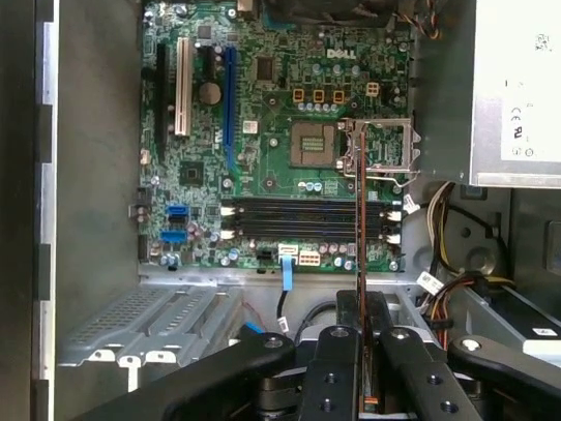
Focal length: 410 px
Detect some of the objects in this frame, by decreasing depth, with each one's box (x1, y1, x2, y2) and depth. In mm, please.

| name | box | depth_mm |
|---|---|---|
| green motherboard | [135, 2, 410, 272] | 375 |
| metal drive bracket | [59, 285, 242, 368] | 290 |

